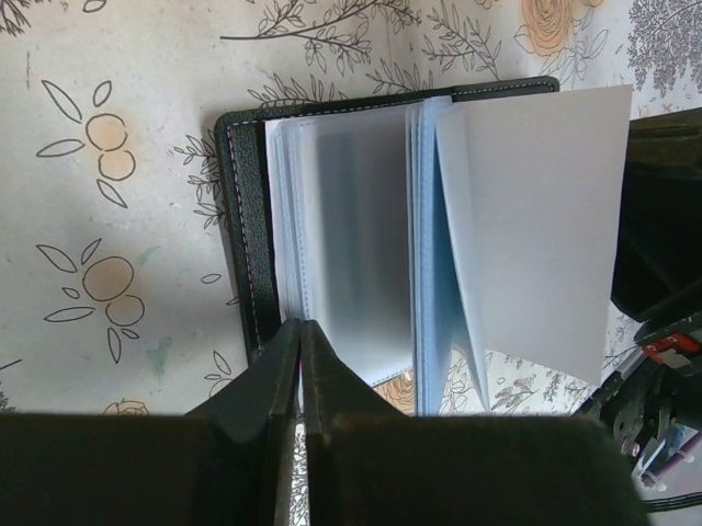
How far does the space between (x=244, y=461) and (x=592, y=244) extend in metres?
0.12

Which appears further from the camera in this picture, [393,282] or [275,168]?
[393,282]

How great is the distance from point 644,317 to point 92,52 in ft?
0.62

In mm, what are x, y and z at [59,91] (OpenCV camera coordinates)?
(-68, -40, 103)

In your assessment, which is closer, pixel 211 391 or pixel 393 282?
pixel 211 391

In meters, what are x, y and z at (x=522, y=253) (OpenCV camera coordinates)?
(0.051, -0.003, 0.147)

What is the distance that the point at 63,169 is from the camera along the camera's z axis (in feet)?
0.35

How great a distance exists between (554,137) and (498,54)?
3.43 inches

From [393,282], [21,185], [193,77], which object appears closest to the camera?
[21,185]

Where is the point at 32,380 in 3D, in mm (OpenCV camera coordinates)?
(-79, 29, 109)

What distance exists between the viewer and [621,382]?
1.130 feet

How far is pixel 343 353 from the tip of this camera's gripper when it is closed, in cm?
2.8

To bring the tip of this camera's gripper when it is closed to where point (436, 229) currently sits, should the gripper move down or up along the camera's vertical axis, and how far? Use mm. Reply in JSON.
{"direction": "up", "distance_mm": 30}

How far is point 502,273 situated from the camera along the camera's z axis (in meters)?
0.15

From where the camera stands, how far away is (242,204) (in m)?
0.13

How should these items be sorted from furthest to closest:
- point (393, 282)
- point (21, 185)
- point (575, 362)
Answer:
1. point (393, 282)
2. point (575, 362)
3. point (21, 185)

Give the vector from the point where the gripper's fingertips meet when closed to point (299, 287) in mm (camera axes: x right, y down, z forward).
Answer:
(-1, -12, 3)

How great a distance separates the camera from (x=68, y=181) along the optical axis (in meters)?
0.11

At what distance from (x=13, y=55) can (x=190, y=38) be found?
4.2 cm

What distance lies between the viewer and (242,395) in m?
0.08

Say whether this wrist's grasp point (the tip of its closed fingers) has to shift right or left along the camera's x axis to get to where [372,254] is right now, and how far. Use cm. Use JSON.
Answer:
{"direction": "right", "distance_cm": 2.3}

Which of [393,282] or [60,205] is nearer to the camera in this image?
[60,205]

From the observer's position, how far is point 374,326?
0.575ft

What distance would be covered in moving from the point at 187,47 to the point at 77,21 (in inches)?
1.04

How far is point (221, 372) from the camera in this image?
0.470ft

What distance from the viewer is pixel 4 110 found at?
9.7 cm

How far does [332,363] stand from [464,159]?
76 millimetres
